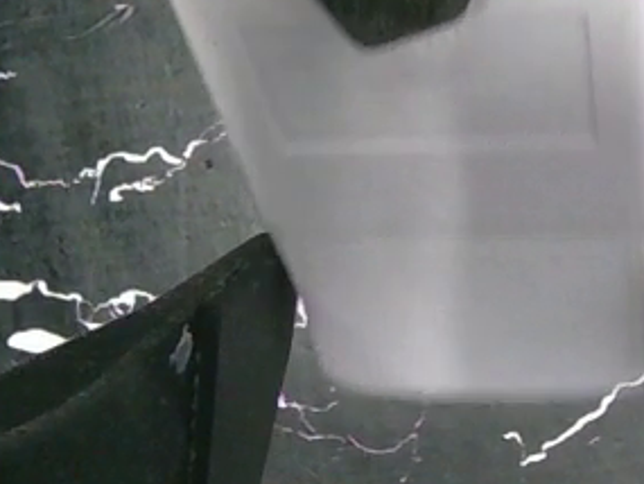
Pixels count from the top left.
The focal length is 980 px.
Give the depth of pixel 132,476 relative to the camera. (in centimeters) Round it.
about 10 cm
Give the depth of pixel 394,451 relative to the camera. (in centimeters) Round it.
about 26 cm
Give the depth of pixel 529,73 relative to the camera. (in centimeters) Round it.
about 10 cm
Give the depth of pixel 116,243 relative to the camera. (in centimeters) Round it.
about 27 cm
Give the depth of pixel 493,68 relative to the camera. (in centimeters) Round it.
about 10 cm
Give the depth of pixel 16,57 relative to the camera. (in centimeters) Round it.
about 26 cm
